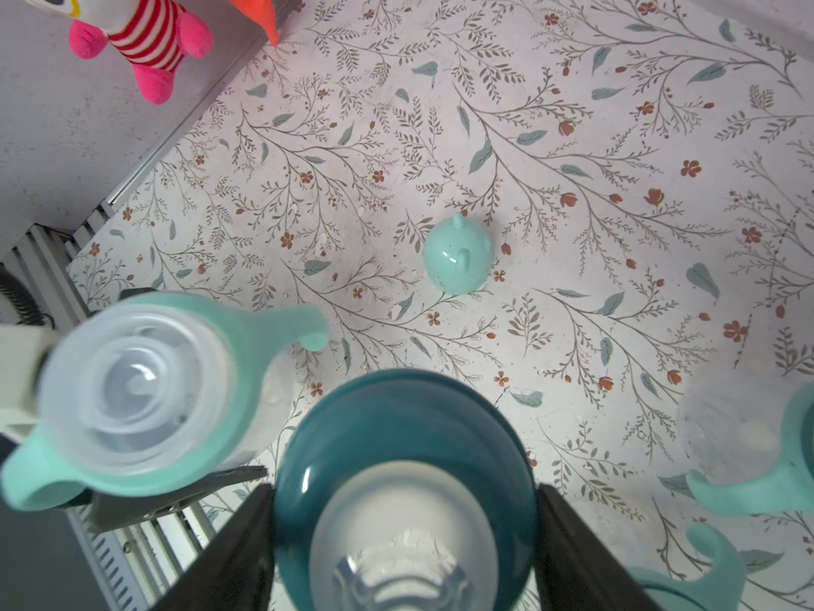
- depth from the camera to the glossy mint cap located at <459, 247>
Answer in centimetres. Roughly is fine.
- about 31 cm
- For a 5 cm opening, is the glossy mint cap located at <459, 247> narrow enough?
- no
